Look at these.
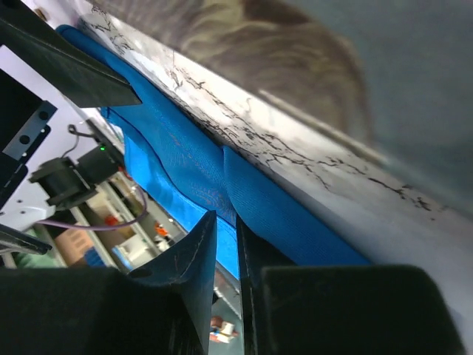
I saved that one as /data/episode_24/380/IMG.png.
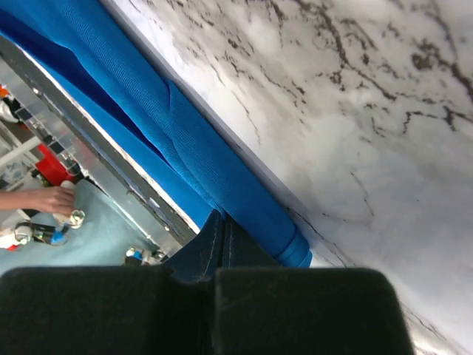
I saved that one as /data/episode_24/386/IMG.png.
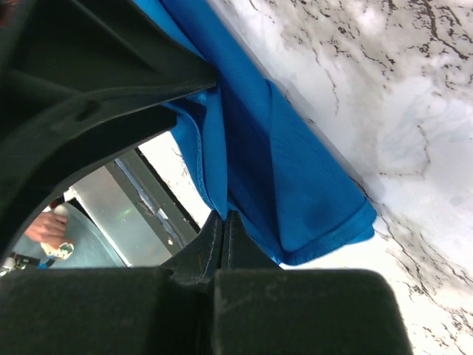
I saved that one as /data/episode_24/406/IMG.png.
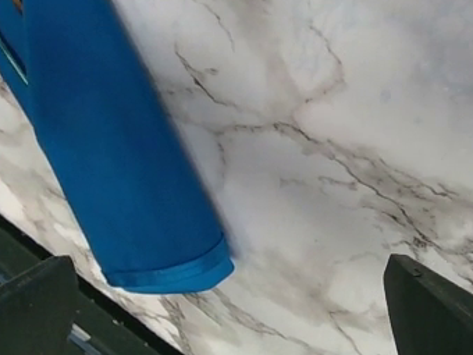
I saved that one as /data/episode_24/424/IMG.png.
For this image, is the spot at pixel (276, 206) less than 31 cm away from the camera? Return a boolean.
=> True
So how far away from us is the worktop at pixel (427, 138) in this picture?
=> 18.4 cm.
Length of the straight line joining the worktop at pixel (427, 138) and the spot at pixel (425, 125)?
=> 0.5 cm.
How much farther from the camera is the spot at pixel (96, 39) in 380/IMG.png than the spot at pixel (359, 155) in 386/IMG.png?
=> 9.1 cm.
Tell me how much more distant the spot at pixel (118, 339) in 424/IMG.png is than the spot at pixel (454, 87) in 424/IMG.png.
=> 21.7 cm.
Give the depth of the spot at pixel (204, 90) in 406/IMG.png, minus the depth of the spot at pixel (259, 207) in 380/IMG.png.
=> 4.7 cm.
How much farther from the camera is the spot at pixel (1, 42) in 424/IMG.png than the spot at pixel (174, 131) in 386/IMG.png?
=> 14.4 cm.
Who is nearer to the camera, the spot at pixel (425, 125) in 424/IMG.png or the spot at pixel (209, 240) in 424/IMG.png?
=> The spot at pixel (425, 125) in 424/IMG.png.
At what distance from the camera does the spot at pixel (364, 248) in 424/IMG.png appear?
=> 22.5 cm.
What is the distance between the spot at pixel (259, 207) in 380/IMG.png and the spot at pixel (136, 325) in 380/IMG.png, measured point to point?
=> 6.1 cm.
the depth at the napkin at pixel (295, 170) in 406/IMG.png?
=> 14.0 cm.
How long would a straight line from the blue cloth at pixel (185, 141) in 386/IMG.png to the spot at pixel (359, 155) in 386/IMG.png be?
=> 6.2 cm.
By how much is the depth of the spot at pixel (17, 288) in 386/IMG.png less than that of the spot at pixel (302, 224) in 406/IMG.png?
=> 11.8 cm.
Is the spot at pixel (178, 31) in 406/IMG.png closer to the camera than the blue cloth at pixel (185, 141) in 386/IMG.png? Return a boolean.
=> False
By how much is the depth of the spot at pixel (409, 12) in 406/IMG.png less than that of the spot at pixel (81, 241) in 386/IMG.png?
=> 79.5 cm.
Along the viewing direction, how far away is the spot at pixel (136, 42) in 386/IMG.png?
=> 10.9 cm.
